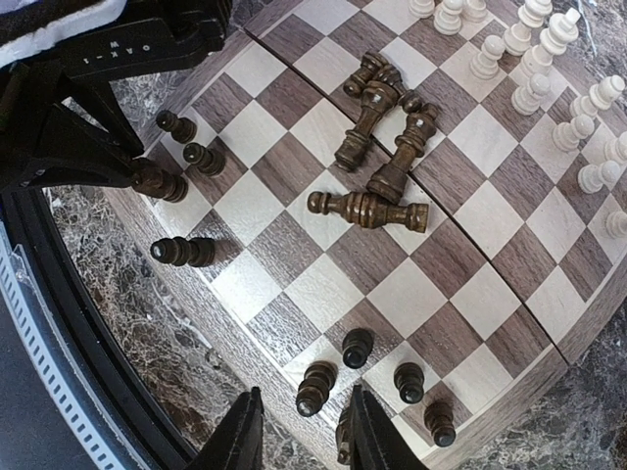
pixel (x=448, y=223) distance from viewpoint ... 158 mm
farther of pixel (x=475, y=334) and pixel (x=134, y=414) ... pixel (x=134, y=414)
depth of pixel (x=368, y=237) ... 166 mm
pixel (x=508, y=377) depth (from camera) ... 146 mm
estimated depth of pixel (x=64, y=424) ... 233 mm
depth reading for pixel (x=471, y=370) ... 151 mm
